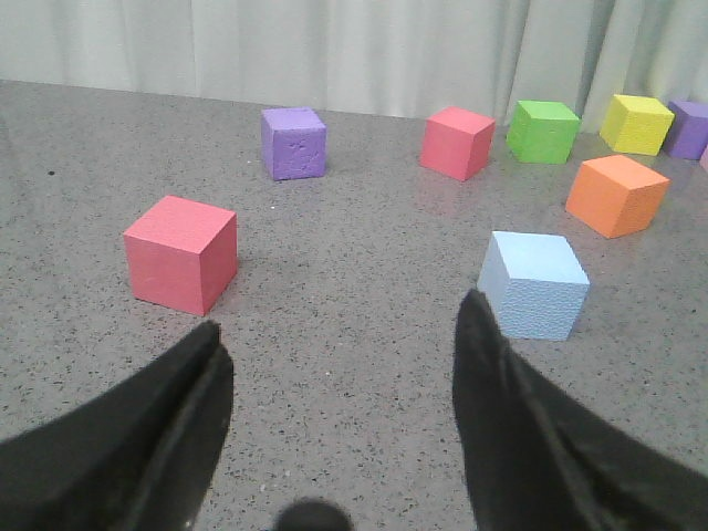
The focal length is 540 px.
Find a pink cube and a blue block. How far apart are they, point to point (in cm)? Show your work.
Pink cube: at (180, 248), depth ≈ 38.4 cm
Blue block: at (534, 282), depth ≈ 39.4 cm
Offset in the image plane ≈ 25.4 cm
Depth offset = 39.4 - 38.4 = 1.0 cm
Total distance = √(offset in the image plane² + depth offset²) = √(25.4² + 1.0²) = 25.4 cm
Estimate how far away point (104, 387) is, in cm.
35.5
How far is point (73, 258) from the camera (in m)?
0.46
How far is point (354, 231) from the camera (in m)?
0.53
